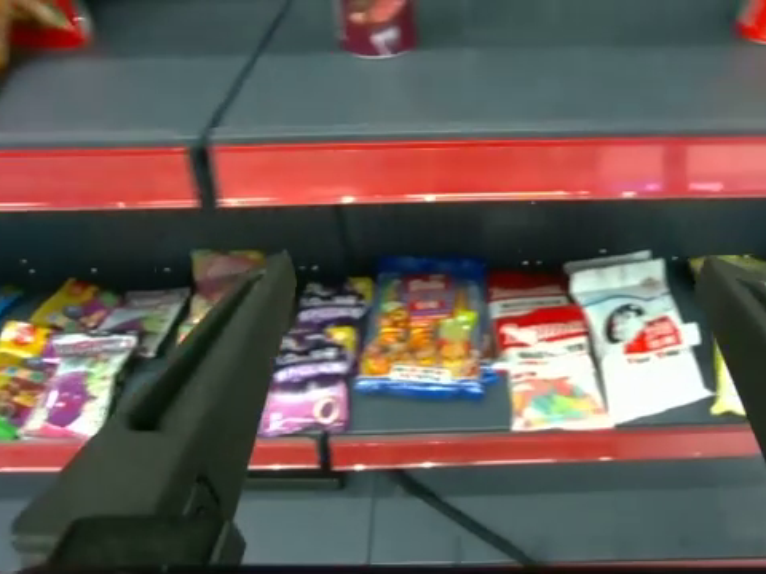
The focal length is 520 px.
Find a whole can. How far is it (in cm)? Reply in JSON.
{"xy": [367, 45], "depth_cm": 42.2}
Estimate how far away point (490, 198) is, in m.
0.35
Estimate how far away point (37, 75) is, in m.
0.42
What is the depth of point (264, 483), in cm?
95.4
